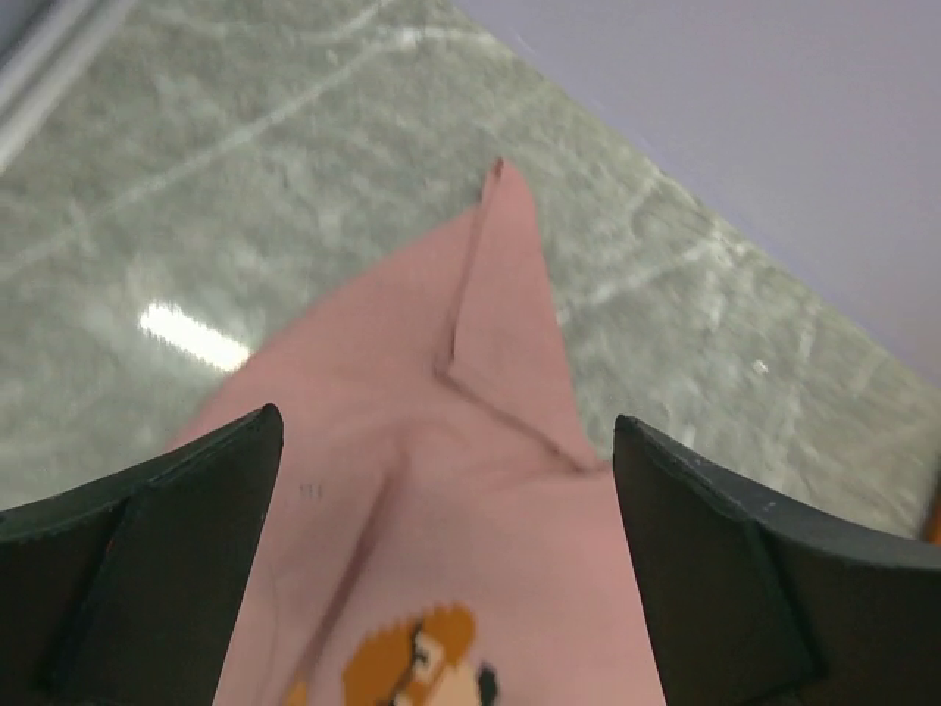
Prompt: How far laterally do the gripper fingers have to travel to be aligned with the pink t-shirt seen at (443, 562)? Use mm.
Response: Left: 11 mm.

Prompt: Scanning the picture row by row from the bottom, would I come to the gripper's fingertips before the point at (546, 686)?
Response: No.

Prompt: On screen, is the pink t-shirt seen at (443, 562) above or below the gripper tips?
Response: Below.

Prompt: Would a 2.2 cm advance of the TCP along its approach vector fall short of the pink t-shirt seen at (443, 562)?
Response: Yes.

